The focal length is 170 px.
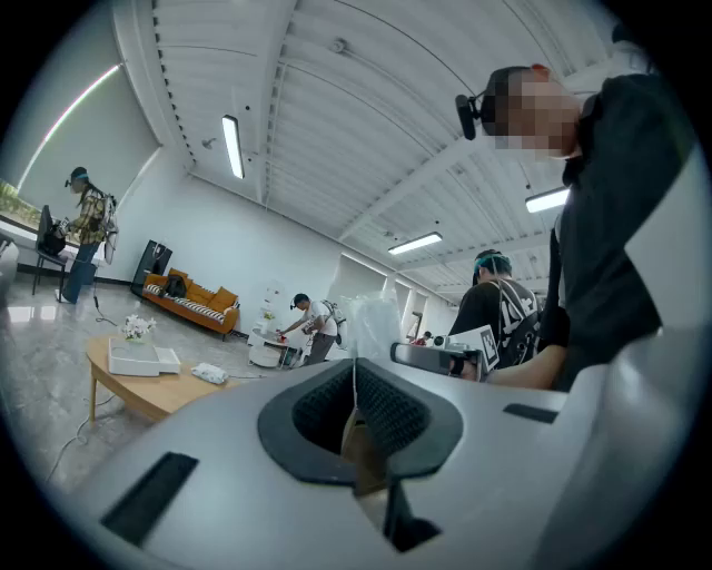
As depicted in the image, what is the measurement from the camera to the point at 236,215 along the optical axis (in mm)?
3058

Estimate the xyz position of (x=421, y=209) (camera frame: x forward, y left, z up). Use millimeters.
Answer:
(2411, -1028, 1118)

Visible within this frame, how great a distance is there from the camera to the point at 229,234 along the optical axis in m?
2.987

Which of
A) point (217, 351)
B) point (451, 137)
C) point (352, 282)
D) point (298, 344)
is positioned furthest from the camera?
point (352, 282)

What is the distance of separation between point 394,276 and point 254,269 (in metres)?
3.679

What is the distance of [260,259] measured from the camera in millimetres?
3272

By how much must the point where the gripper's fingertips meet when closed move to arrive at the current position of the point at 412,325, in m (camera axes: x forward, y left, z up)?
(5.123, -1.852, -1.411)

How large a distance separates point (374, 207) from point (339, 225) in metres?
1.283

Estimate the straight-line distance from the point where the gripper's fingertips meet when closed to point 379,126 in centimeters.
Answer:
210.3

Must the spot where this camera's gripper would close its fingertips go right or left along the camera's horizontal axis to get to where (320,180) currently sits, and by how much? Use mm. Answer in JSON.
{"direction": "left", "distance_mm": 561}

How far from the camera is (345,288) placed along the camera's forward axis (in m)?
4.172

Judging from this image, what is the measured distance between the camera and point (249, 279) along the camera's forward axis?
3144mm

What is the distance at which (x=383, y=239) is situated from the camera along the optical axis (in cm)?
367.5

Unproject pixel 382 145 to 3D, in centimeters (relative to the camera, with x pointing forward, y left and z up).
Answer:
(158.9, -30.4, 154.8)

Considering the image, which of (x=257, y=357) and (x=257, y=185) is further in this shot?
(x=257, y=185)

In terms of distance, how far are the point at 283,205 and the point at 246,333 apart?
2.857 metres

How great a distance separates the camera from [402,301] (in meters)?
5.092

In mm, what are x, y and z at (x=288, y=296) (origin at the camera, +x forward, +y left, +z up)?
(3485, 1449, -340)

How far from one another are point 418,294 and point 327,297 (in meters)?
3.184

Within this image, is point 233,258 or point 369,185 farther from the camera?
point 233,258

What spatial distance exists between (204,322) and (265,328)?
1.117 meters

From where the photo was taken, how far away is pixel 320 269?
3880mm

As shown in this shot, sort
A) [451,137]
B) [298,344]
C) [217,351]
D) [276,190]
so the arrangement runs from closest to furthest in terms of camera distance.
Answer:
[451,137] < [217,351] < [276,190] < [298,344]

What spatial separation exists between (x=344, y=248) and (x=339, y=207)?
1.343m

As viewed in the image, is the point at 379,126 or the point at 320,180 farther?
the point at 320,180

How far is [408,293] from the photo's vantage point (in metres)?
5.247

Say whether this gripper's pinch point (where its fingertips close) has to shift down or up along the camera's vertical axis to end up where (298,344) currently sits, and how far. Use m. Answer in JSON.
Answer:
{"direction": "down", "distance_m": 1.343}
